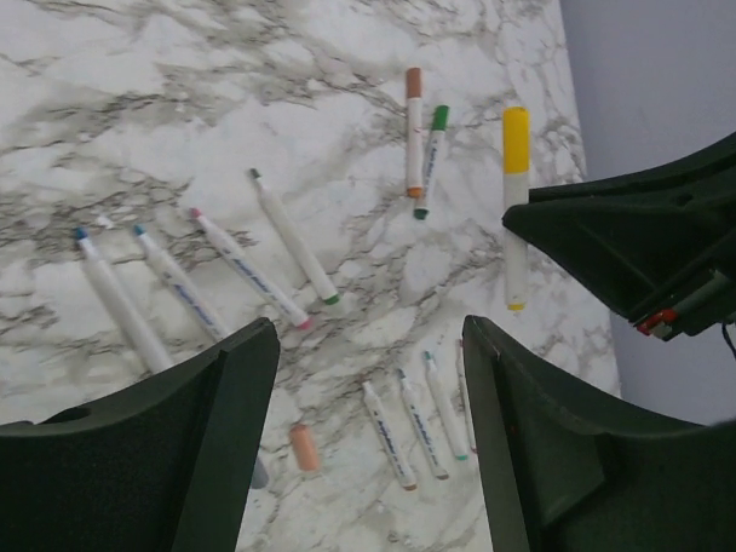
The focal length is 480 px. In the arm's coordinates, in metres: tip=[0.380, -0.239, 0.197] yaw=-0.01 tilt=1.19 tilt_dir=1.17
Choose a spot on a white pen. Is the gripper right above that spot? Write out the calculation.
White pen: at (219, 237)
Going straight down, the gripper lands at: (170, 336)
Error right in the image ≈ 0.023 m
Error up in the image ≈ 0.061 m
Image right, in the arm's axes = (cos(yaw), sin(yaw)) = (cos(-0.01), sin(-0.01)) = (1.000, -0.010)
Image up, in the arm's axes = (-sin(yaw), cos(yaw)) = (0.010, 1.000)
Move = error right × image right + error up × image up = 0.023 × (1.000, -0.010) + 0.061 × (0.010, 1.000) = (0.024, 0.061) m
New position = tip + move = (0.380, -0.239) + (0.024, 0.061) = (0.404, -0.178) m
Distance to move = √(0.024² + 0.061²) = 0.066 m
Lined up (within 0.02 m)? 0.066 ≥ 0.02, so no
